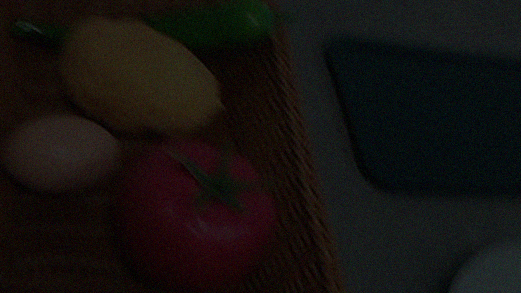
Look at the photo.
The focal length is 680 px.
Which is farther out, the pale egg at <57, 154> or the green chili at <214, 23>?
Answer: The green chili
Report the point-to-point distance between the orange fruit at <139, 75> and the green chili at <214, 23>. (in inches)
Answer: 3 inches
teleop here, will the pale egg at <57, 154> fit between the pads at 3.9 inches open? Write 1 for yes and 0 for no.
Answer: 1
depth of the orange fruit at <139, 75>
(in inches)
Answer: 15 inches
